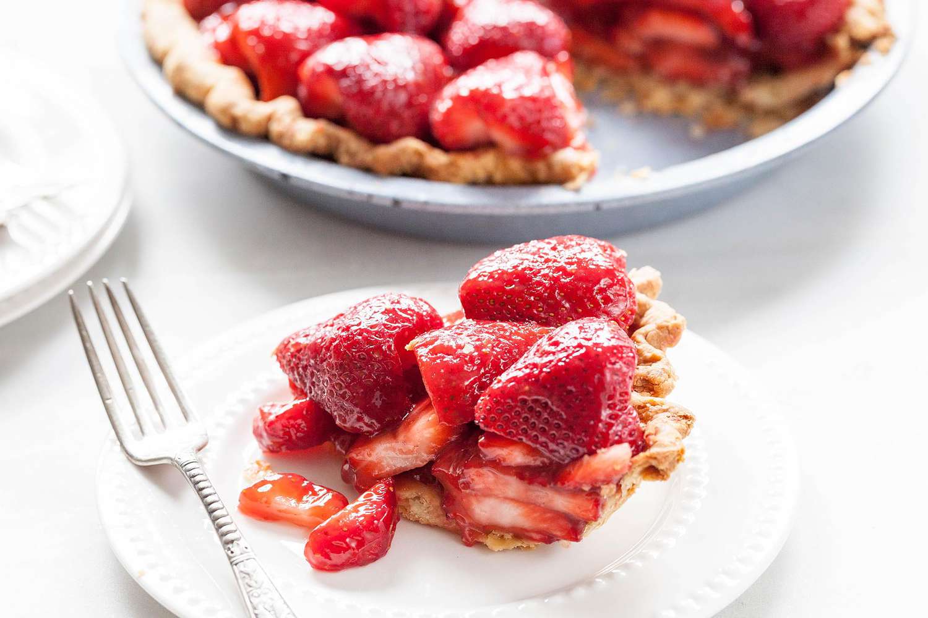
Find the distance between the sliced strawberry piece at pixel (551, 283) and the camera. 37.6 centimeters.
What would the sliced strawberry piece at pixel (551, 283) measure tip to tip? 4.1 centimeters.
